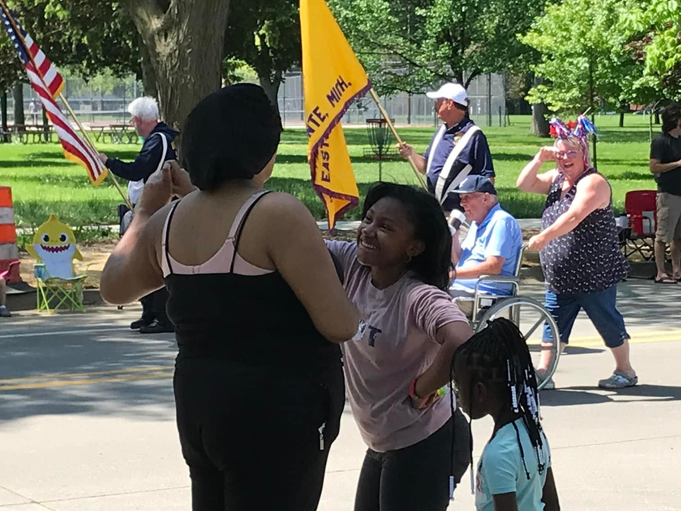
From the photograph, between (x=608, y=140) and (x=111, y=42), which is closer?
(x=111, y=42)

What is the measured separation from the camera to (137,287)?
13.1 feet

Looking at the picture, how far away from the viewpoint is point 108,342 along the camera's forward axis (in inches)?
478

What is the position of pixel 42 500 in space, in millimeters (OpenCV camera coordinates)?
(-1421, 1168, 6940)

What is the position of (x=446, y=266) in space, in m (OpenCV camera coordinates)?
(0.32, 0.03, 4.37)

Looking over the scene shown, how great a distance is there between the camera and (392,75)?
185ft

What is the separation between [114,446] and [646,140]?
180ft

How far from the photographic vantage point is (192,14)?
16668 mm

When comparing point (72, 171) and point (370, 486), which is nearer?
point (370, 486)

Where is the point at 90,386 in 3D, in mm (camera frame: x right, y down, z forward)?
(-1727, 904, 10023)

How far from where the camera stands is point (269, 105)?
3780 mm

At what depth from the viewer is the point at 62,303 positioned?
47.5ft

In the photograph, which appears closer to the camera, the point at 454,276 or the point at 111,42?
the point at 454,276

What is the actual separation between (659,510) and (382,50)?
165ft

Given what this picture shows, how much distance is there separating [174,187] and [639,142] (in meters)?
56.9

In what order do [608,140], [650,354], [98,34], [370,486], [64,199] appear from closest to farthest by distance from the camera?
[370,486]
[650,354]
[64,199]
[98,34]
[608,140]

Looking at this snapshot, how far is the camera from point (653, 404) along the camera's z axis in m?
9.28

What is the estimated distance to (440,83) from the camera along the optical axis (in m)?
58.0

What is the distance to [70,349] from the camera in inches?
462

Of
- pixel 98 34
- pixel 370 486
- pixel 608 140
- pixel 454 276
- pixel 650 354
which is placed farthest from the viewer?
pixel 608 140

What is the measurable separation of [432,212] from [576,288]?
5463mm

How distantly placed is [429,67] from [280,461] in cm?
5255

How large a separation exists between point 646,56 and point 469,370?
95.7ft
